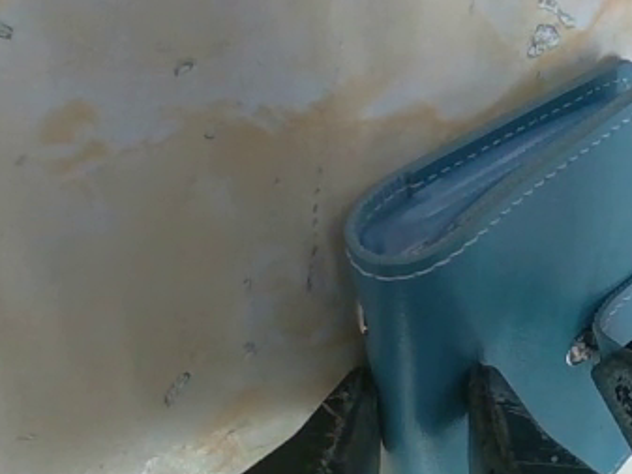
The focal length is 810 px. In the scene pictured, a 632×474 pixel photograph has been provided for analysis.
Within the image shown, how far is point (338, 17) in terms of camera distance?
0.117 meters

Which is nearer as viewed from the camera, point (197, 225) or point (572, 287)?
point (197, 225)

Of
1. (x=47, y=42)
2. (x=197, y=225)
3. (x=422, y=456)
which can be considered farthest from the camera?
(x=422, y=456)

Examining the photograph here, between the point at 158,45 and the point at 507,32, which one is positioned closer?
the point at 158,45

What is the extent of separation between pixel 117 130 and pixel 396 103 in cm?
4.5

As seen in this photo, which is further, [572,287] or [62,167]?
[572,287]

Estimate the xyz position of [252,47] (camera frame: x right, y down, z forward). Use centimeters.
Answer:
(-0.8, -2.5, 11.1)

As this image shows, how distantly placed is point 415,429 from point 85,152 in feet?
0.234

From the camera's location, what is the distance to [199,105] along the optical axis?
0.111 meters

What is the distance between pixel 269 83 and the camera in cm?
11.5

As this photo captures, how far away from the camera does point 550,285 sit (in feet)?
0.475

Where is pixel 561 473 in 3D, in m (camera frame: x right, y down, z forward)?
(0.029, 0.028, 0.093)

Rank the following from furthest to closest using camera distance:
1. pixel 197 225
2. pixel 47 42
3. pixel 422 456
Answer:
pixel 422 456
pixel 197 225
pixel 47 42

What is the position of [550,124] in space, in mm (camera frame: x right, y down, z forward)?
(43, -21, 145)

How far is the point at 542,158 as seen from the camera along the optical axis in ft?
0.440

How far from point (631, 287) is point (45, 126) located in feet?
0.383

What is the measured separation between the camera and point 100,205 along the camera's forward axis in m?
0.108

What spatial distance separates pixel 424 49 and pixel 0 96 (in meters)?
0.063

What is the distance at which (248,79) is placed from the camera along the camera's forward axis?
11.3 cm

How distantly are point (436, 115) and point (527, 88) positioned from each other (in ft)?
0.072

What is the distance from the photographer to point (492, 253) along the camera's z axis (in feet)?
0.426

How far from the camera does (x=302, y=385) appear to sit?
14.3 cm

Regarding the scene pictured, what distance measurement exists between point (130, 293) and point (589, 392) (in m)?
0.104
